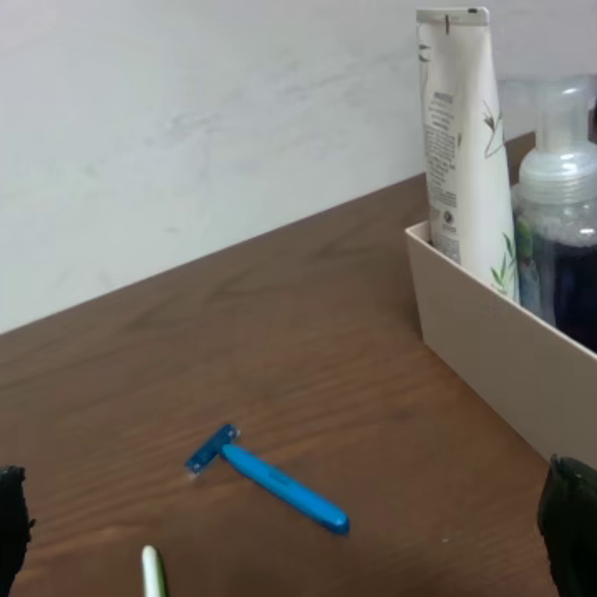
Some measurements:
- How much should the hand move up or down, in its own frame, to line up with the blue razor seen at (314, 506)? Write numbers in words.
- Down: fifteen centimetres
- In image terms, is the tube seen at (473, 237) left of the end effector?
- No
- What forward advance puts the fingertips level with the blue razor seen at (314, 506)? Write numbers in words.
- Fourteen centimetres
